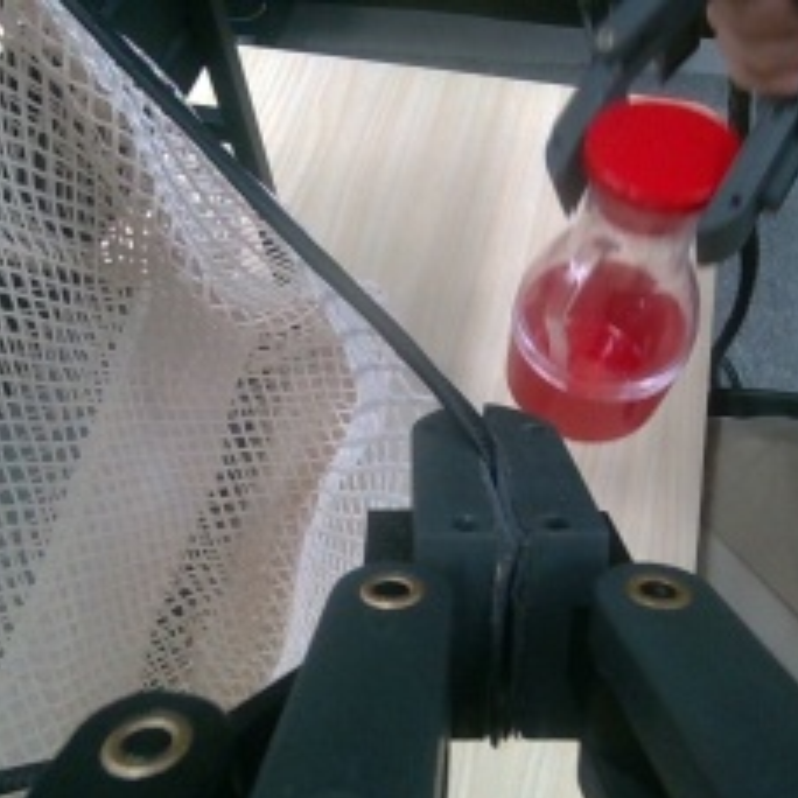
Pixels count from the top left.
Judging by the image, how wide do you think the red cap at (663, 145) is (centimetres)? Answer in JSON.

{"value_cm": 4.0}

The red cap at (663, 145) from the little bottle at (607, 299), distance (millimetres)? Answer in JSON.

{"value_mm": 53}

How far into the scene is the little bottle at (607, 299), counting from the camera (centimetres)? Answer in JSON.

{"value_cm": 24.5}

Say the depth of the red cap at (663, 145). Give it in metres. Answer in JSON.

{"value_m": 0.207}

